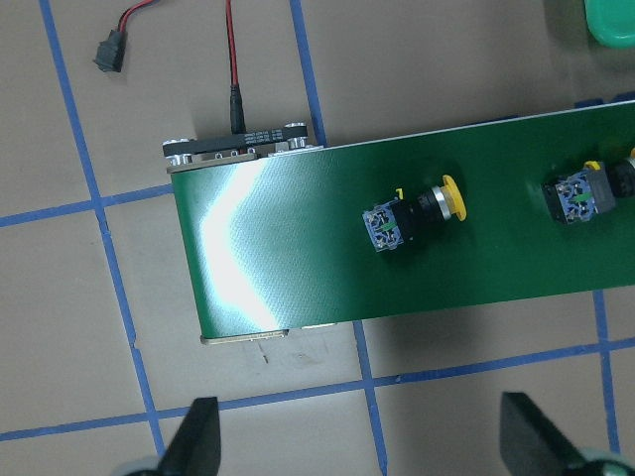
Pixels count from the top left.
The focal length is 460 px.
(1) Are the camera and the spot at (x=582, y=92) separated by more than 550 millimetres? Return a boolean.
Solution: false
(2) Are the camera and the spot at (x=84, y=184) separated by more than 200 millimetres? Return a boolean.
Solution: true
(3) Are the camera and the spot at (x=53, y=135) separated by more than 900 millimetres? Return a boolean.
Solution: false
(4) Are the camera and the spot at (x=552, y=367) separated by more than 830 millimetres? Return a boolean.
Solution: false
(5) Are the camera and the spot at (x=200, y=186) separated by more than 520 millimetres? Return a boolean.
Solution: false
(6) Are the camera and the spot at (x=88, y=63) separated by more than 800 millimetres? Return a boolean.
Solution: false
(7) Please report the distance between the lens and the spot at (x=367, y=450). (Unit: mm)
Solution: 499
